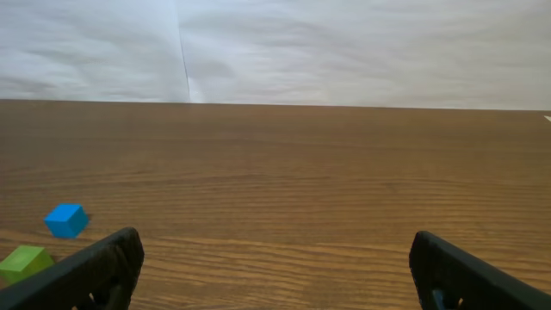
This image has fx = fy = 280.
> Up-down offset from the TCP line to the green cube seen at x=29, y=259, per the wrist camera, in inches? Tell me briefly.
Nudge it 5.2 in down.
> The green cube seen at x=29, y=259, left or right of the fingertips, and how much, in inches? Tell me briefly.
Should be 9.1 in left.
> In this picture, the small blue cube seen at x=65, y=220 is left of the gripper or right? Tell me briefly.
Should be left.
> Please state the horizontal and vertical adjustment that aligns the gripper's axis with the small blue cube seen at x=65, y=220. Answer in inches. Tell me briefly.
Move 9.1 in left and 5.2 in down.
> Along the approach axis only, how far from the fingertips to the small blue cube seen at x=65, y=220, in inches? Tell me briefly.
Roughly 6.3 in ahead of the tips.
